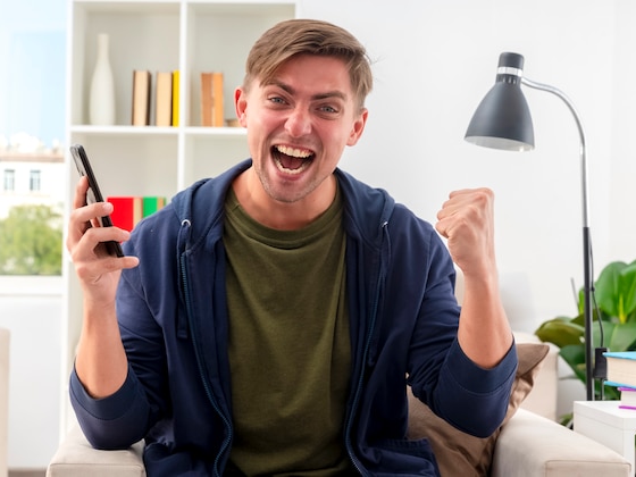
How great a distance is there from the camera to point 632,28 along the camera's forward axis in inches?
149

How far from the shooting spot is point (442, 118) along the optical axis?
387 cm

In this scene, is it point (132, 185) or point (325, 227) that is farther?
point (132, 185)

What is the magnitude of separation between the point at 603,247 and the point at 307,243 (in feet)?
6.97

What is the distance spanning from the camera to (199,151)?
13.4 feet

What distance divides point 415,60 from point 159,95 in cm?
96

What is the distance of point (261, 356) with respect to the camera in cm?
190

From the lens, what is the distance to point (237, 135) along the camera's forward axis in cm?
384

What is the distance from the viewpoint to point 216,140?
406cm

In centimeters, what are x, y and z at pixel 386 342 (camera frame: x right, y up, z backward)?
(13, -19, -191)

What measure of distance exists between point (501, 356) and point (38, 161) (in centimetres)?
306

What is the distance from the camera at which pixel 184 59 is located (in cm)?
380

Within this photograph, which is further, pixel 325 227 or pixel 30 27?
pixel 30 27

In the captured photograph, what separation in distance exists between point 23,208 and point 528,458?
3.04 m

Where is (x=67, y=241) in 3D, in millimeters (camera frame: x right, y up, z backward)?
(-389, -4, -1626)

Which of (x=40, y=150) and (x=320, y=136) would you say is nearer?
(x=320, y=136)

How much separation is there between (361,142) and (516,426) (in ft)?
6.27

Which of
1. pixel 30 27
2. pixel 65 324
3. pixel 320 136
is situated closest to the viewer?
pixel 320 136

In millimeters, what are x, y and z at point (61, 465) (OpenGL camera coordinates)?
(-419, -371, -1715)

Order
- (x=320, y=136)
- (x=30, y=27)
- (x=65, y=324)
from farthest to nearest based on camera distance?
1. (x=30, y=27)
2. (x=65, y=324)
3. (x=320, y=136)

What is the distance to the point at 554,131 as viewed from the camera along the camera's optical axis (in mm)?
3838

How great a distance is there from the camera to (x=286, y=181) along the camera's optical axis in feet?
6.26

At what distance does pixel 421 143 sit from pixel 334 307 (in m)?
2.04
